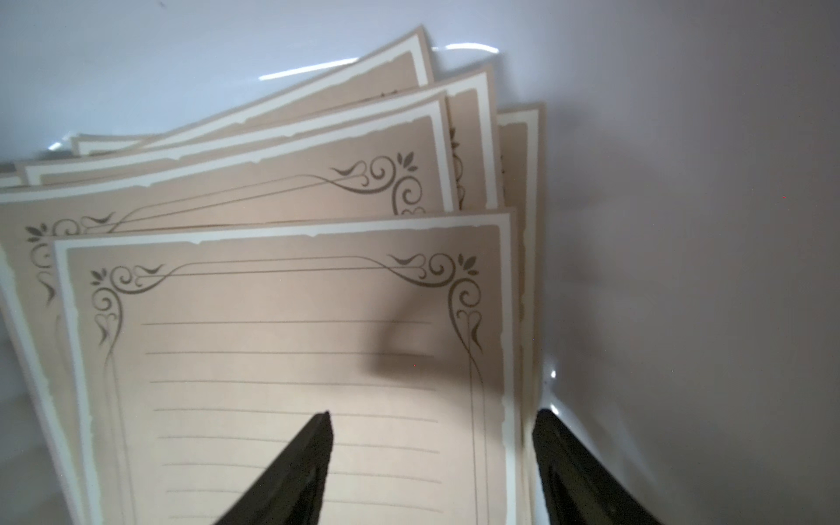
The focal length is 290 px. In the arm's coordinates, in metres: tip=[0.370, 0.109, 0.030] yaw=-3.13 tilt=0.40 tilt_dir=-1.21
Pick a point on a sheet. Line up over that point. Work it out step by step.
Sheet: pixel (369, 168)
Where the gripper would land: (432, 404)
Gap right in the image ≈ -0.022 m
Gap up in the image ≈ 0.079 m
Image right, in the arm's axes = (cos(yaw), sin(yaw)) = (cos(-3.13), sin(-3.13)) = (-1.000, -0.012)
Image up, in the arm's axes = (-sin(yaw), cos(yaw)) = (0.012, -1.000)
Move = gap right × image right + gap up × image up = -0.022 × (-1.000, -0.012) + 0.079 × (0.012, -1.000) = (0.023, -0.079) m
New position = tip + move = (0.370, 0.109) + (0.023, -0.079) = (0.393, 0.030) m
Distance to move = √(0.023² + (-0.079)²) = 0.082 m
Lined up to begin with (within 0.02 m)? 0.082 ≥ 0.02, so no
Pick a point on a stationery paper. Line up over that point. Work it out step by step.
Stationery paper: pixel (232, 332)
Where the gripper would land: (432, 404)
Gap right in the image ≈ -0.081 m
Gap up in the image ≈ 0.021 m
Image right, in the arm's axes = (cos(yaw), sin(yaw)) = (cos(-3.13), sin(-3.13)) = (-1.000, -0.012)
Image up, in the arm's axes = (-sin(yaw), cos(yaw)) = (0.012, -1.000)
Move = gap right × image right + gap up × image up = -0.081 × (-1.000, -0.012) + 0.021 × (0.012, -1.000) = (0.081, -0.020) m
New position = tip + move = (0.370, 0.109) + (0.081, -0.020) = (0.451, 0.089) m
Distance to move = √(0.081² + (-0.020)²) = 0.083 m
Lined up to begin with (within 0.02 m)? 0.083 ≥ 0.02, so no
